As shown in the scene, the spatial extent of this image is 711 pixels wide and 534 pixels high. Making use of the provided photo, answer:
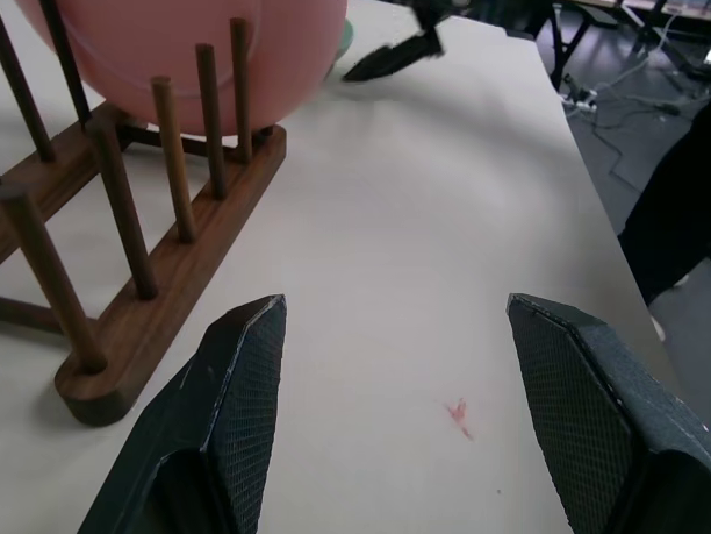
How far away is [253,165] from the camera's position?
280 mm

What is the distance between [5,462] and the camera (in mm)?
157

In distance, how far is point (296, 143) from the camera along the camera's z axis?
1.096ft

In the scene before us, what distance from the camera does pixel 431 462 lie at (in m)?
0.176

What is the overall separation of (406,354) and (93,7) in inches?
9.54

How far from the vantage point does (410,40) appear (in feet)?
1.302

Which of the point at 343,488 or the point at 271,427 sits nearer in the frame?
the point at 271,427

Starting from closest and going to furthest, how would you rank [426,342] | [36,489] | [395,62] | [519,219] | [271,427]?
[271,427], [36,489], [426,342], [519,219], [395,62]

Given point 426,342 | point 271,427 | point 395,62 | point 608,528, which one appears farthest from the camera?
point 395,62

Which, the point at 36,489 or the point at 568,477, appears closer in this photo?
the point at 568,477

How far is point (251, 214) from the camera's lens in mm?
271

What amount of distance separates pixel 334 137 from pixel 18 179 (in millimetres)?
201

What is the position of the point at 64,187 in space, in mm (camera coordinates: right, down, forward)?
(-159, -43, 249)

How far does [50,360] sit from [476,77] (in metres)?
0.453

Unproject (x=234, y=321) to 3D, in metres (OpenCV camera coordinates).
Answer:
(-0.022, 0.010, 0.083)

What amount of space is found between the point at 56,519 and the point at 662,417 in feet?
0.572

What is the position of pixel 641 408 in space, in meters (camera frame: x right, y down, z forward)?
(0.039, 0.019, 0.062)

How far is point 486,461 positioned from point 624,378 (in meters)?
0.129

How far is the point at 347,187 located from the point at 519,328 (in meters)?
0.216

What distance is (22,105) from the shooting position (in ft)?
0.765

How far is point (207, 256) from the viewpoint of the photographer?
0.222 meters

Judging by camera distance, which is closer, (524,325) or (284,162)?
(524,325)

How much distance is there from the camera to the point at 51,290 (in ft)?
0.454
